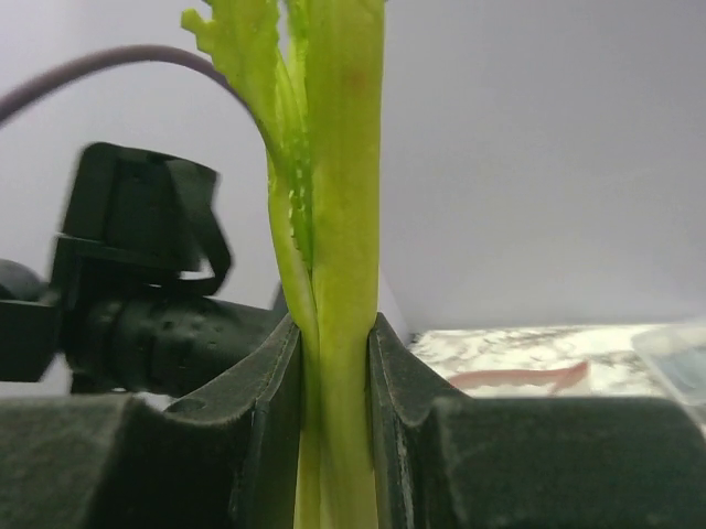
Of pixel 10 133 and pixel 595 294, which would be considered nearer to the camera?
pixel 10 133

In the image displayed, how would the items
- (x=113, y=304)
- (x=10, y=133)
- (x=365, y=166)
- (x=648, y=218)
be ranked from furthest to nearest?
(x=648, y=218), (x=10, y=133), (x=113, y=304), (x=365, y=166)

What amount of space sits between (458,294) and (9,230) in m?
0.705

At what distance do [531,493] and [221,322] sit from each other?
20.6cm

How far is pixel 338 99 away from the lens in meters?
0.104

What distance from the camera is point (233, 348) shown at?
21.1 centimetres

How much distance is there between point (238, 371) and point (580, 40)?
2.027 feet

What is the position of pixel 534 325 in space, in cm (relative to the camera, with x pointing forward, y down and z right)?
(77.8, 10.6, 32.2)

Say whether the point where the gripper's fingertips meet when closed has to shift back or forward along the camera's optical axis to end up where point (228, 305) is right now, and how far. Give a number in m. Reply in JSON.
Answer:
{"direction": "forward", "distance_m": 0.082}

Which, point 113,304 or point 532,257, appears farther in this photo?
point 532,257

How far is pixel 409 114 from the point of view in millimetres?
726

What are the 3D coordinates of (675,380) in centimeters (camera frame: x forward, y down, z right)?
(50.0, 13.3, 37.4)

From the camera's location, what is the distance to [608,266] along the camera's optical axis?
25.56 inches

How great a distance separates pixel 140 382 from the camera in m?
0.218

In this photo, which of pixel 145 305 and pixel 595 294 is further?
pixel 595 294

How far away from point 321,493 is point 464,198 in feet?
2.204

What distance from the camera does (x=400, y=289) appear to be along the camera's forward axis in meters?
0.940

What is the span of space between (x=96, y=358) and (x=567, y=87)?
2.007 ft

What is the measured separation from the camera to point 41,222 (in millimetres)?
514

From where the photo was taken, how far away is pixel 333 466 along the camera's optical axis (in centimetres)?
12.1

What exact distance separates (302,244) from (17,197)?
54.5cm

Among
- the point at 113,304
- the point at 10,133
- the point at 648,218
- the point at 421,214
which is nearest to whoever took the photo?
the point at 113,304

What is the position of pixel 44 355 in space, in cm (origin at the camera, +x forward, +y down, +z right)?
(19.0, 3.9, -13.8)

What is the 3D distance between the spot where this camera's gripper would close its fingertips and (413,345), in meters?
0.779

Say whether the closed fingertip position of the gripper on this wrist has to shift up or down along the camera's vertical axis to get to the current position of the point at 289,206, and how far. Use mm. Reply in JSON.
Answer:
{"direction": "up", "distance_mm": 36}

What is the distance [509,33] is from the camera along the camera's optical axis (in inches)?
22.79

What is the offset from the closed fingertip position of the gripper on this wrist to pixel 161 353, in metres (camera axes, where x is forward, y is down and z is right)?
(0.063, 0.023, -0.090)
